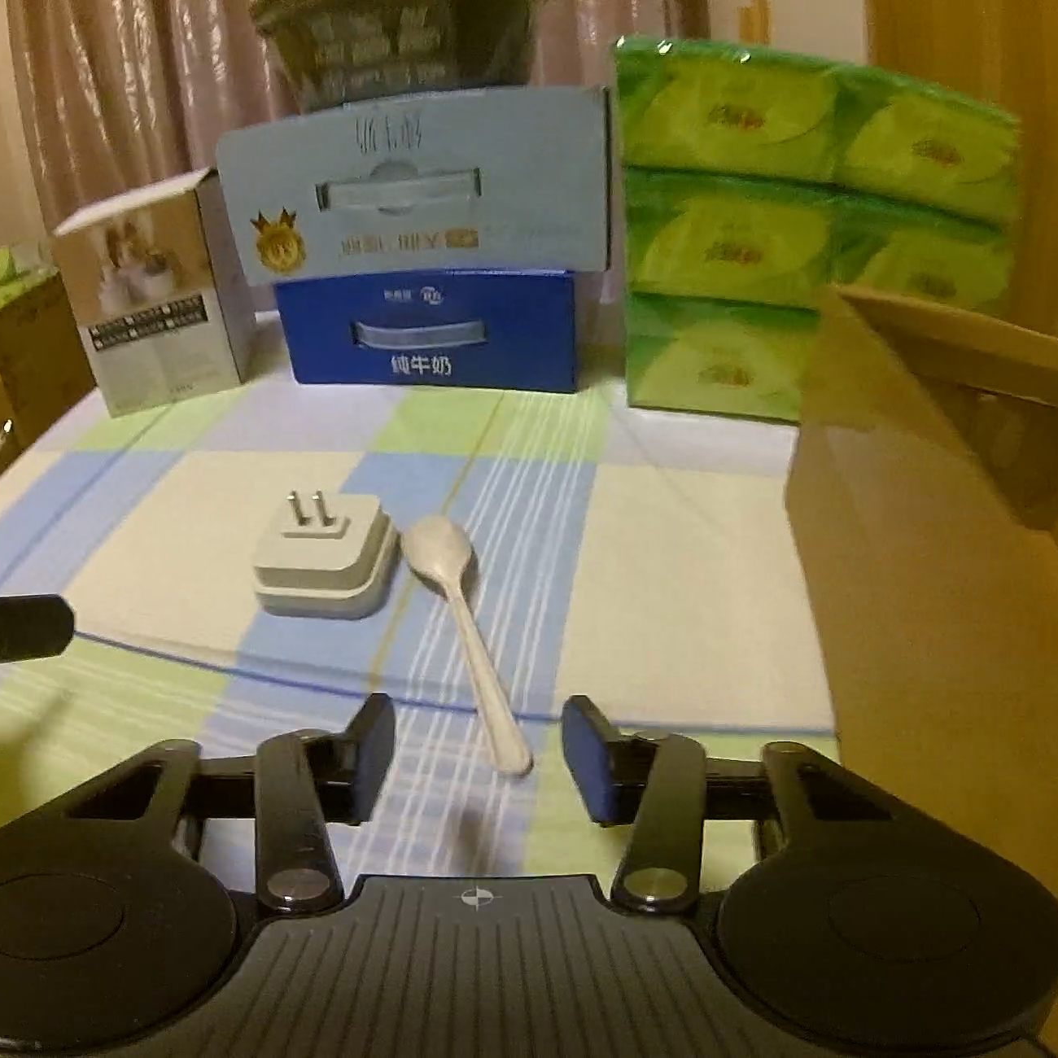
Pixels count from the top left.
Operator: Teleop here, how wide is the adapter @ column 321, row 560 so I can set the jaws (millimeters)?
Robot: 66mm
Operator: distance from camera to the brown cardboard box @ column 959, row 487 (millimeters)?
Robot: 122mm
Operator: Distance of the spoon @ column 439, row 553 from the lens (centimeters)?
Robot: 28.2cm
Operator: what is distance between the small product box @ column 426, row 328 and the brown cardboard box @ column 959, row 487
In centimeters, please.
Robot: 35.6cm
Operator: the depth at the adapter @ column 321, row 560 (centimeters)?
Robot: 26.6cm
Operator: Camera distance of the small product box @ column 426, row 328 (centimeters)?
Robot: 40.4cm
